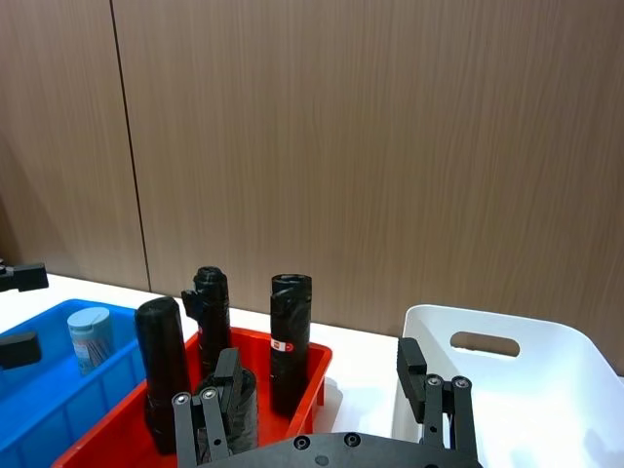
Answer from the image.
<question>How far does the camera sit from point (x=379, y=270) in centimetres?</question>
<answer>Around 59.0 cm</answer>
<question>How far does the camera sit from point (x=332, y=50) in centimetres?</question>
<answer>Around 51.5 cm</answer>
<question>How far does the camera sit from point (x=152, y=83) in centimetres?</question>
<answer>Around 61.1 cm</answer>
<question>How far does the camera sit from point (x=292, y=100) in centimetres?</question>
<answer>Around 55.2 cm</answer>
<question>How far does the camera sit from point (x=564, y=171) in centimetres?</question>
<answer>Around 47.4 cm</answer>
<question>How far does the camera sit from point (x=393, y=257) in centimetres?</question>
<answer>Around 57.8 cm</answer>
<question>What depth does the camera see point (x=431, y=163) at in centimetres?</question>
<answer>Around 52.0 cm</answer>
